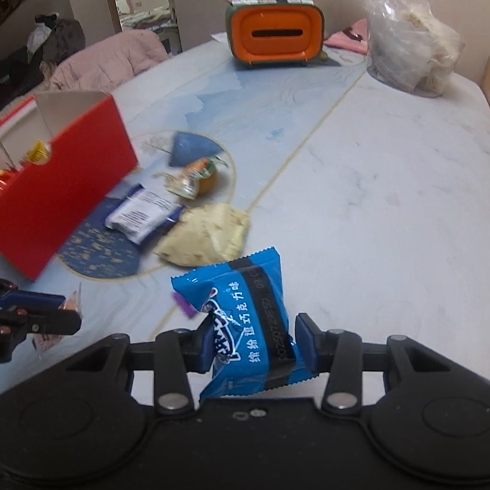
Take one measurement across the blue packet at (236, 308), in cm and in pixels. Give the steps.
True size ≈ 6.5 cm
Edge pixels: (224, 263), (259, 391)
Size in pixels = √((259 − 224)² + (391 − 263)²) = 133 px
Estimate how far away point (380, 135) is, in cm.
35.8
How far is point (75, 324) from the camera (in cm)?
16.2
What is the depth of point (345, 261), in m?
0.250
